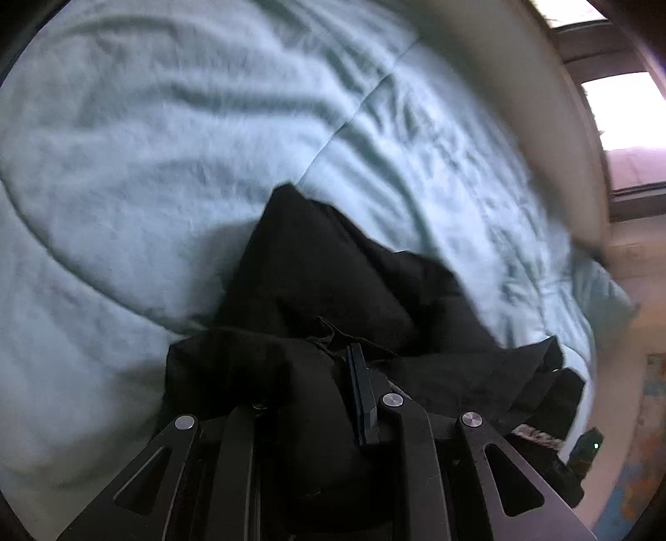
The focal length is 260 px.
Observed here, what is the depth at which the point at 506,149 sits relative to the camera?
1.167 feet

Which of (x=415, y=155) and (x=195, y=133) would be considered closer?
(x=195, y=133)

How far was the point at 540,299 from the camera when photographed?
1.474 ft

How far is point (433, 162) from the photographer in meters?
0.25

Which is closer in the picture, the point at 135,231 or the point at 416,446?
the point at 416,446

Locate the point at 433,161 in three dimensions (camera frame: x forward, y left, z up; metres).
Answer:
(0.252, -0.120, 0.137)

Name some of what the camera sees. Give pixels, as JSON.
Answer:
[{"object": "window", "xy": [616, 108]}, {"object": "black garment", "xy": [333, 271]}]

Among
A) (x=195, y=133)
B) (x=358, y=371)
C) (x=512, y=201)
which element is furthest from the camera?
(x=512, y=201)

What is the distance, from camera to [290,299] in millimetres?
139

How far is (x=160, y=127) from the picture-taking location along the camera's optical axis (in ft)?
0.37

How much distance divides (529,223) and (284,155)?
0.52 metres

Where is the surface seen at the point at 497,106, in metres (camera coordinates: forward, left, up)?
(0.340, -0.337, 0.351)

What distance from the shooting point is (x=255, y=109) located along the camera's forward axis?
0.15 meters

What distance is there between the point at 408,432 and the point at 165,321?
0.13m

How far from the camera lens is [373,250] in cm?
18.2

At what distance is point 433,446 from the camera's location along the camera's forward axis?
0.189 feet

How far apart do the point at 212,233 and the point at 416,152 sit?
216 mm

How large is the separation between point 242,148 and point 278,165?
2.7 cm
